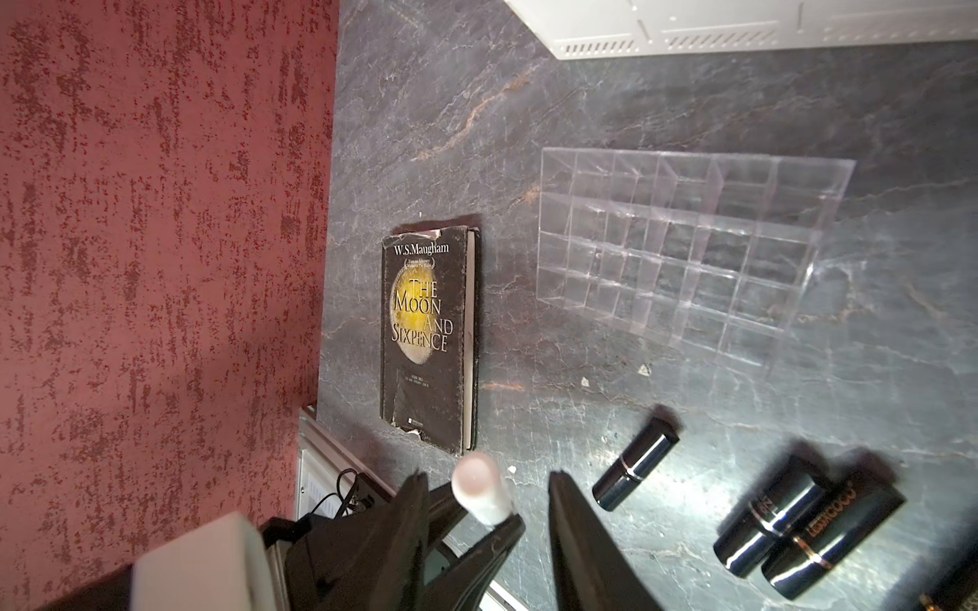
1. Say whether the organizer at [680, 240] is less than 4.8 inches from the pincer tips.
no
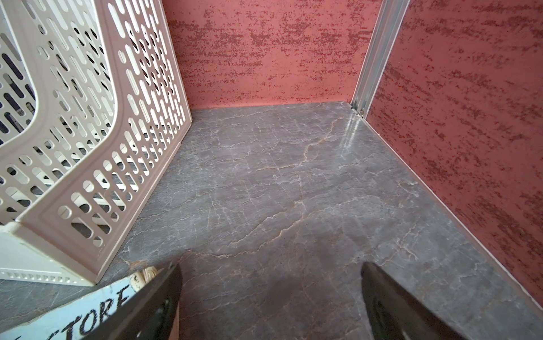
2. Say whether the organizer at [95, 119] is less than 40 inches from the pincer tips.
yes
